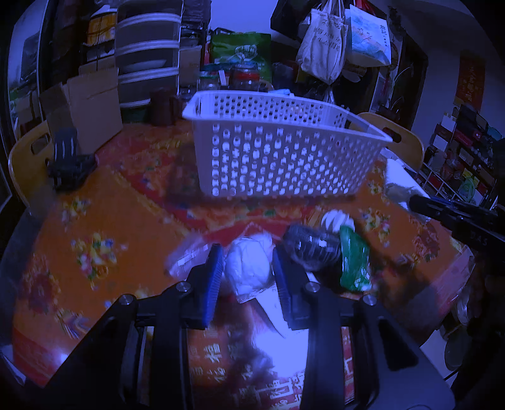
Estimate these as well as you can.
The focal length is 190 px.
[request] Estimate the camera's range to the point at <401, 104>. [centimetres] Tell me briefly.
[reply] Its depth is about 154.7 cm.
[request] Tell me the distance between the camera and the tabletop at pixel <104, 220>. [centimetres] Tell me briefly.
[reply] 21.8 cm, roughly.
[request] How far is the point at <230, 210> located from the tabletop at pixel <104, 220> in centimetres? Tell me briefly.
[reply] Around 18.4 cm.
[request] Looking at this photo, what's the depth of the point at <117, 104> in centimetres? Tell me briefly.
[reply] It's 41.5 cm away.
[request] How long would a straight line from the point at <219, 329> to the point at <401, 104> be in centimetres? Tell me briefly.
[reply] Around 264.5 cm.
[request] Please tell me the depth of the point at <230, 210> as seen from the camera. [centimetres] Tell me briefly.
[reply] The depth is 26.5 cm.
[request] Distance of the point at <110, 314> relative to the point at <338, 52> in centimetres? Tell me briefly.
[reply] That's roughly 108.8 cm.
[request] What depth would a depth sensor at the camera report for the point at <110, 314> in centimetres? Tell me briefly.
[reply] 5.0 cm, roughly.
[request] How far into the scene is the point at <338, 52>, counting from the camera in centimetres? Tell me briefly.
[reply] Estimated at 65.8 cm.
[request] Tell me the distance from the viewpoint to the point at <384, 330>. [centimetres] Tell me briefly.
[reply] Somewhere near 4.5 cm.
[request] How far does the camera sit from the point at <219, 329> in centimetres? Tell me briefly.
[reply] Depth: 14.4 cm.
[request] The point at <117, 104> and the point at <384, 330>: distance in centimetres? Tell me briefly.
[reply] Straight line: 64.9 cm.
